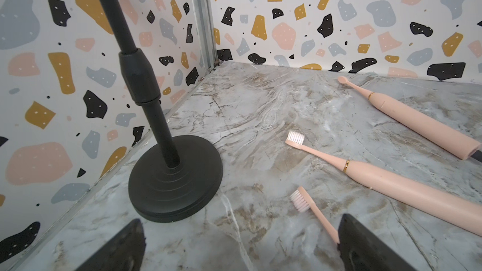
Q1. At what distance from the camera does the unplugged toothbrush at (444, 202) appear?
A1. 17.8 cm

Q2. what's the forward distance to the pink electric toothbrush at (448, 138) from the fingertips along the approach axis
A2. 13.9 cm

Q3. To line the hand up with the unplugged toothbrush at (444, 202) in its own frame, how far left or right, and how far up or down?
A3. right 19.2 cm, then down 5.7 cm

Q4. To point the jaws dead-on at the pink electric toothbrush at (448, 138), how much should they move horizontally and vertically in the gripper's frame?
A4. right 26.0 cm, then down 3.9 cm

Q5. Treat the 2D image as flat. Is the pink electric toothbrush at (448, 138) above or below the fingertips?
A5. above

